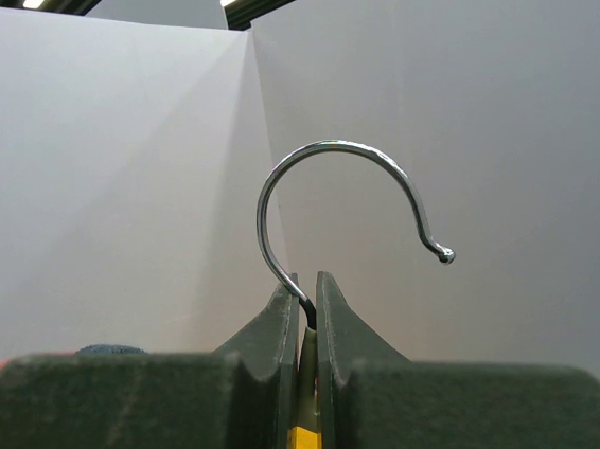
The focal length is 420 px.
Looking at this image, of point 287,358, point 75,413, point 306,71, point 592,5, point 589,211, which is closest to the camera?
point 75,413

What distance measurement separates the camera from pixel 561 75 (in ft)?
1.984

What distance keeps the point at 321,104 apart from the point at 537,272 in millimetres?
554

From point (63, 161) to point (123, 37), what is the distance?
0.278 metres

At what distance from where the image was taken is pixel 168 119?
896 mm

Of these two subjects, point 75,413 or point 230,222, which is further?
point 230,222

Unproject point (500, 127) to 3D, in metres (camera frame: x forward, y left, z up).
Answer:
(0.679, -0.333, 0.161)

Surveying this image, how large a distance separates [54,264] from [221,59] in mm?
567

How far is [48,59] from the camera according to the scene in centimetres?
75.3

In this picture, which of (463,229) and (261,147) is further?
(261,147)

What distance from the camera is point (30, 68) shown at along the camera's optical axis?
73.5cm

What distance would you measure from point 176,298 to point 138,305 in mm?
84

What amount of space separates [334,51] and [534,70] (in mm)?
403

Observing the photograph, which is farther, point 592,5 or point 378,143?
point 378,143

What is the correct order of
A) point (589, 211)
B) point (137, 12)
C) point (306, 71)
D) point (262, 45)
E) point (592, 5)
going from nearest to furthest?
point (592, 5), point (589, 211), point (306, 71), point (262, 45), point (137, 12)

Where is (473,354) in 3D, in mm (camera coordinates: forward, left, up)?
(805, -342, -257)

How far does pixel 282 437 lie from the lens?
0.060m

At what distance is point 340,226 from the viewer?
974mm

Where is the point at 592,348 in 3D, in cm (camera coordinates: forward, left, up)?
(65.1, -47.4, -20.2)

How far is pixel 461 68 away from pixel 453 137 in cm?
11.6

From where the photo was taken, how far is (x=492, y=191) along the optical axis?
71.2cm

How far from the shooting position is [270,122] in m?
1.056

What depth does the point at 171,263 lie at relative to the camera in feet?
2.977
